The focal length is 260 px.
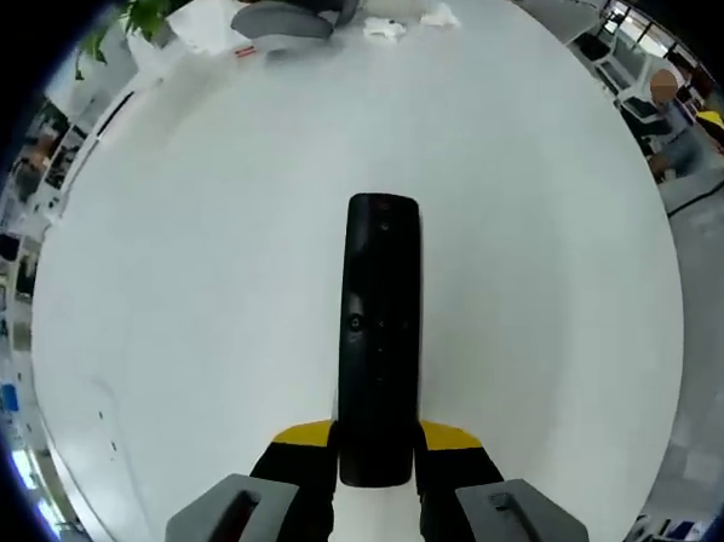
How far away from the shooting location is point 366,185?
0.146 metres

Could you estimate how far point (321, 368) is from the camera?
0.123 meters

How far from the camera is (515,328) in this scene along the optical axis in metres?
0.120

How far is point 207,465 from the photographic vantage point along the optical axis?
11.0 centimetres

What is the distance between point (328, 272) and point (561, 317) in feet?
0.463

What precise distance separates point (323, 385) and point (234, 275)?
0.082m

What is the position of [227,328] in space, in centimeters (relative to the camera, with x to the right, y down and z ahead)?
(-7.9, 3.1, 13.1)

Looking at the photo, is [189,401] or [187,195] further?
[187,195]

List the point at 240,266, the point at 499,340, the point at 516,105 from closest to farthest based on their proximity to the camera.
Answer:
the point at 499,340
the point at 240,266
the point at 516,105

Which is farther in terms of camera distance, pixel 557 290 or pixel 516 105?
pixel 516 105

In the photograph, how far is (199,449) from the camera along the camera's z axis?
11.3 cm

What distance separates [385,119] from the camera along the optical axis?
0.160 m

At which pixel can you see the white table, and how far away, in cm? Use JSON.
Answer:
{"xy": [197, 297], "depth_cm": 13.7}

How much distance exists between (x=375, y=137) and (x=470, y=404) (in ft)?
0.567

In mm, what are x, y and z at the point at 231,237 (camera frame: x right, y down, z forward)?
(-81, -22, 145)

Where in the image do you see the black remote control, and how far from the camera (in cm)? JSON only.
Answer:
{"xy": [379, 340], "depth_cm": 11.0}

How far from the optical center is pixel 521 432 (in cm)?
10.4

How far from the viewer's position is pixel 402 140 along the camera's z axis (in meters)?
0.154
